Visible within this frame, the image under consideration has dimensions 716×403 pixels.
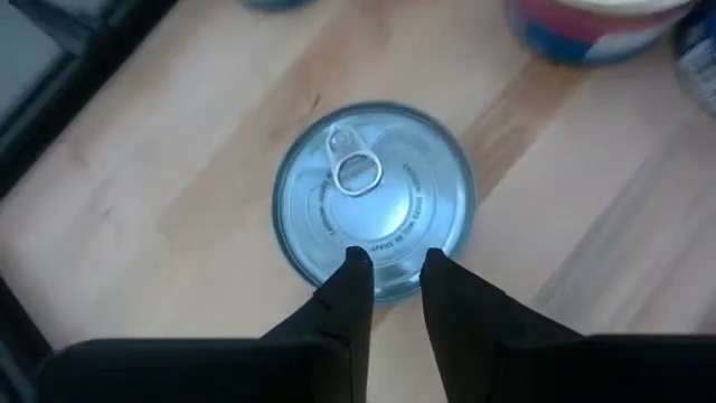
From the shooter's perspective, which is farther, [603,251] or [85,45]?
[85,45]

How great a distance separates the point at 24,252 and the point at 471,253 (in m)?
0.261

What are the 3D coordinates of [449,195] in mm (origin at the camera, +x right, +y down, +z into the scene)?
(35, -4, 146)

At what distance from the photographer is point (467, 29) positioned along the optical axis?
19.5cm

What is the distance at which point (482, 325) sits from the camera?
2.47 inches

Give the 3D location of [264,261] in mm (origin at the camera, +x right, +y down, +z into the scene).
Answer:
(-51, 30, 190)

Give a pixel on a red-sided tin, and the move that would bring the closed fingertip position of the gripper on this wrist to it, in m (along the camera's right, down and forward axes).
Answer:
(373,202), offset (-0.005, -0.020, 0.041)

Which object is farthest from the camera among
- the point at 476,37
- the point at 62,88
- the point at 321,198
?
the point at 62,88

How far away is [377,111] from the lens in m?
0.157

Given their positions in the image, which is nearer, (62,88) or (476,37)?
(476,37)

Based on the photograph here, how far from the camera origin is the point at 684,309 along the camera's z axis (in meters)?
0.153

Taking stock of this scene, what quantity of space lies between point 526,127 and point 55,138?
0.930ft

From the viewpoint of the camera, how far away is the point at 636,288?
15.7 cm

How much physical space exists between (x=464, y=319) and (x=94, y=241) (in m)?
0.226

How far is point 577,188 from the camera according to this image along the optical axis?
17.0 centimetres

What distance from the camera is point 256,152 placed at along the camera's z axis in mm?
203

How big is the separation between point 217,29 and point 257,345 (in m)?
0.240

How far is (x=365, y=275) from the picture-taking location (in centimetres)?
8.6
